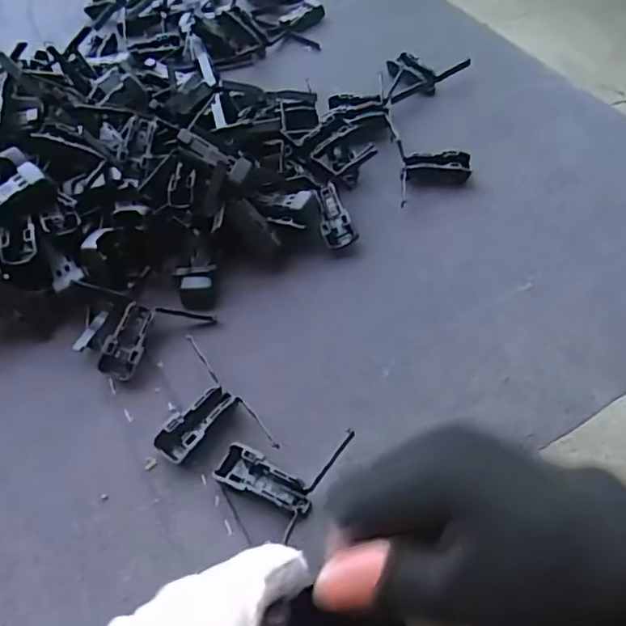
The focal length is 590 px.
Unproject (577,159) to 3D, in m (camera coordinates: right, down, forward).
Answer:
(0.191, -0.110, 0.425)

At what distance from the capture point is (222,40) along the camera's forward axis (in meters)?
0.514

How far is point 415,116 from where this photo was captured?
474 millimetres

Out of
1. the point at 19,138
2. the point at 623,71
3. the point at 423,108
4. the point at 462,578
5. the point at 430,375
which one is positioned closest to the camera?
the point at 462,578

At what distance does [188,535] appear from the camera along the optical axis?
0.285 meters

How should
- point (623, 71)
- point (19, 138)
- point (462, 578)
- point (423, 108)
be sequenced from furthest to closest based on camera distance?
point (623, 71) → point (423, 108) → point (19, 138) → point (462, 578)

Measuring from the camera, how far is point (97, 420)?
324 millimetres

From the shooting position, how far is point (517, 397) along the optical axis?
12.77 inches

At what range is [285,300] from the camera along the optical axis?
37.0 centimetres

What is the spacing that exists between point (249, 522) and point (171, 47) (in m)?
0.419

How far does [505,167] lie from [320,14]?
253 mm

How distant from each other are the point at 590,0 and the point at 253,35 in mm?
1267

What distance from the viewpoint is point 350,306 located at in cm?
36.1

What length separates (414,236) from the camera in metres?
0.389

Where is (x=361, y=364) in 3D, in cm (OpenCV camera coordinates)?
(2.8, 3.0, 34.0)

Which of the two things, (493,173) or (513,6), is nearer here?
(493,173)

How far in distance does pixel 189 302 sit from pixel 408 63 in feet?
0.932

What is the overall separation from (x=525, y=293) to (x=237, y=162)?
19.3 centimetres

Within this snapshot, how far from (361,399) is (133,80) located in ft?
0.937

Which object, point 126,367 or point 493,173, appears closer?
point 126,367

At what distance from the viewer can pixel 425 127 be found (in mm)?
465

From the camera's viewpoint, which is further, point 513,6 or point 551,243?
point 513,6

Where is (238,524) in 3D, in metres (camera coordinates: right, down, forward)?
(-0.036, 0.103, 0.288)
